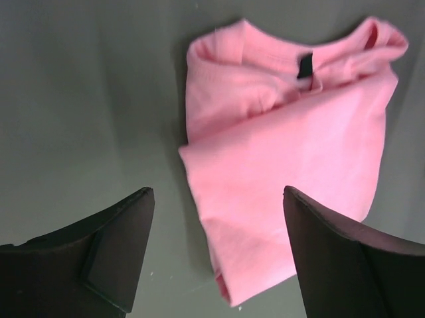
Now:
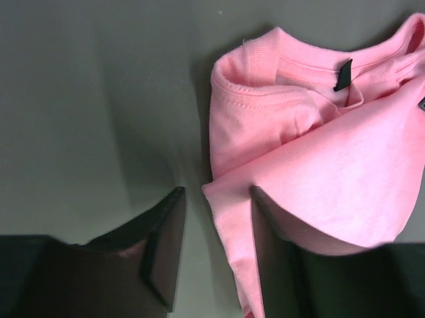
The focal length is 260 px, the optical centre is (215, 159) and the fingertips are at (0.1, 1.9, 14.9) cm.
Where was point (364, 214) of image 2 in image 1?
[323, 191]
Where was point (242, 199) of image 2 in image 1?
[213, 162]
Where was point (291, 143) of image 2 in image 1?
[256, 118]
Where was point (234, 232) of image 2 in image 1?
[205, 191]
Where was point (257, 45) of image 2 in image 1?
[226, 32]
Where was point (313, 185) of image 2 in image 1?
[273, 156]
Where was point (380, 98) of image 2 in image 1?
[338, 87]
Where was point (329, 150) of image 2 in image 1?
[289, 127]
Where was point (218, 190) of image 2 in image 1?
[192, 153]
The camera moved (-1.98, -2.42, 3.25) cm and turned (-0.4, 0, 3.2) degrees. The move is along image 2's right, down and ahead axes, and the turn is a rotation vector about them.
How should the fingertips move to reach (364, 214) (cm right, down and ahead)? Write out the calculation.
Same point in image 1: (323, 191)
Lens distortion: small
Without the rotation = (323, 191) rotated by (0.4, 0, -3.2) degrees = (324, 183)
Parallax in x = 324 - 364 = -40 px
Pixels from centre = 324 - 215 = 109 px
Depth = (focal length · move right - pixels from centre · move ahead) / parallax = (260 · (-1.98) - 109 · 3.25) / (-40) = (-514.8 - 354.25) / (-40) = -869.05 / (-40) = 21.7 cm
Right of the camera = (x - centre x) · depth / focal length = (364 - 215) · 21.7 / 260 = 12.4 cm
Down from the camera = (y - centre y) · depth / focal length = (214 - 159) · 21.7 / 260 = 4.6 cm
Offset = (right, down, depth) - fingertips = (12.4, 4.6, 21.7) - (0.1, 1.9, 14.9) = (12.3, 2.7, 6.8) cm
Between the fingers? no
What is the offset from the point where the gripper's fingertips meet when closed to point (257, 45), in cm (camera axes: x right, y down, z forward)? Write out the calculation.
Same point in image 1: (226, 32)
Lens distortion: small
Without the rotation = (226, 32) rotated by (0.4, 0, -3.2) degrees = (219, 29)
Parallax in x = 219 - 257 = -38 px
Pixels from centre = 219 - 215 = 4 px
Depth = (focal length · move right - pixels from centre · move ahead) / parallax = (260 · (-1.98) - 4 · 3.25) / (-38) = (-514.8 - 13) / (-38) = -527.8 / (-38) = 13.9 cm
Right of the camera = (x - centre x) · depth / focal length = (257 - 215) · 13.9 / 260 = 2.2 cm
Down from the camera = (y - centre y) · depth / focal length = (45 - 159) · 13.9 / 260 = -6.1 cm
Offset = (right, down, depth) - fingertips = (2.2, -6.1, 13.9) - (0.1, 1.9, 14.9) = (2.1, -8.0, -1.0) cm
Between the fingers? no
